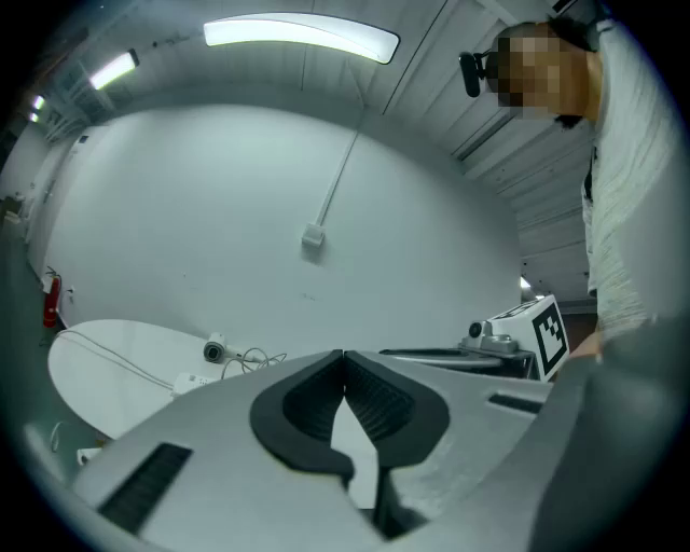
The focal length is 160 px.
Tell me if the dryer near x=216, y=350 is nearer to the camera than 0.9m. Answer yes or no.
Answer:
Yes
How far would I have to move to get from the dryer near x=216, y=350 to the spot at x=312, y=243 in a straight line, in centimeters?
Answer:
Roughly 55.0cm
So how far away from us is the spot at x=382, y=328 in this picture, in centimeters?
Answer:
Roughly 76.6cm
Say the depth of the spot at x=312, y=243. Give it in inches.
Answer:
Roughly 27.1in
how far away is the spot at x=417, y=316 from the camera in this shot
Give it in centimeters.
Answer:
Roughly 83.2cm
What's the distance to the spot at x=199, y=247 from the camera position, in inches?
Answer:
Roughly 23.3in
